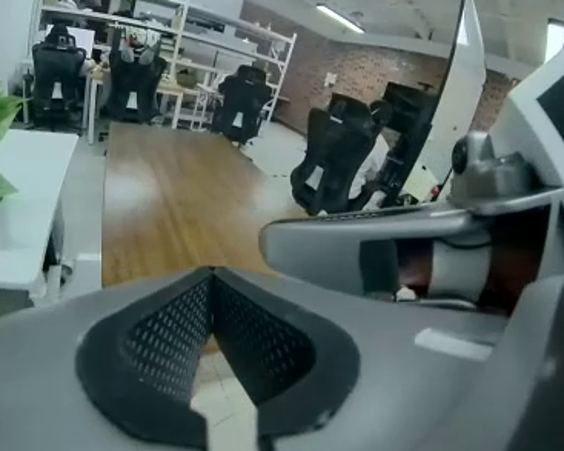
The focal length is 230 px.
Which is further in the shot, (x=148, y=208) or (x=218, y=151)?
(x=218, y=151)

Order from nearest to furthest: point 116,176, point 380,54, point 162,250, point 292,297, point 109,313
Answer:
point 109,313, point 292,297, point 162,250, point 116,176, point 380,54

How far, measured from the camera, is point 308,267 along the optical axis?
0.371 feet

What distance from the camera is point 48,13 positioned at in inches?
41.31

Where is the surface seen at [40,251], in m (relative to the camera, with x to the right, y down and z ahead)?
(-0.360, 0.070, 0.247)

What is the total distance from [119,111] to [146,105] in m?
0.27

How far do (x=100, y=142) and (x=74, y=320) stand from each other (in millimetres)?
2658

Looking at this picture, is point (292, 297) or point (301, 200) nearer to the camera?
point (292, 297)

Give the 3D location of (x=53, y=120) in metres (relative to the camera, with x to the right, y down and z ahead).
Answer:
(-2.368, -0.971, 1.482)

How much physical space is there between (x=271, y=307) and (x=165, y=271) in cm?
36.4

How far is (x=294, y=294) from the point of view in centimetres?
9.3

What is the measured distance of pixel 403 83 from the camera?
3638 mm

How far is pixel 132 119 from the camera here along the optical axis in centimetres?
162.7

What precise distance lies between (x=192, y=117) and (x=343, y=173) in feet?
7.63

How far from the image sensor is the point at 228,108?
213.2 centimetres

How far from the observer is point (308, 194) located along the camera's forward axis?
5.481 ft

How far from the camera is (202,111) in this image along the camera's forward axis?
2803 millimetres

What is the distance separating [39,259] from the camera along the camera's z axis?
239 mm

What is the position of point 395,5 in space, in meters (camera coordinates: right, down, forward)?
(1.999, -3.046, 2.509)

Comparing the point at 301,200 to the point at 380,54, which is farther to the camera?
the point at 380,54

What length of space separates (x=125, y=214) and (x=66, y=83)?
7.147 ft

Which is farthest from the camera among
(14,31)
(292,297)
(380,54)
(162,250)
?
(380,54)
